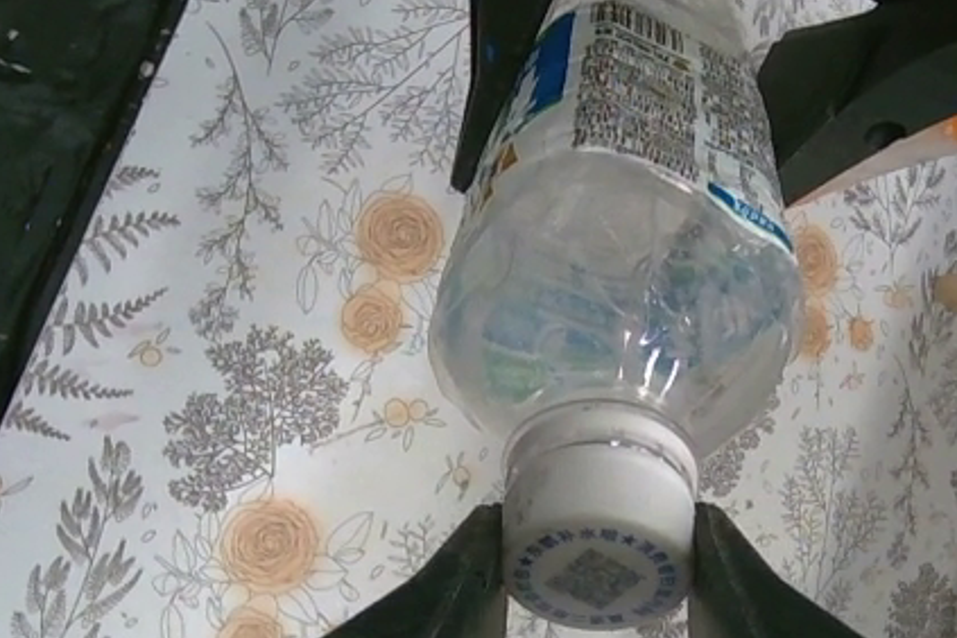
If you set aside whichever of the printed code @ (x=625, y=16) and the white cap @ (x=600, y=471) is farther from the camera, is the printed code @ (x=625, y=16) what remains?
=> no
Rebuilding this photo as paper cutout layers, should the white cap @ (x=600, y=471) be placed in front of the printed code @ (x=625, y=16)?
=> yes
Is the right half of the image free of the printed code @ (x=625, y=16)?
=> no
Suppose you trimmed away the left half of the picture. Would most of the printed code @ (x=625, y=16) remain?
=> yes
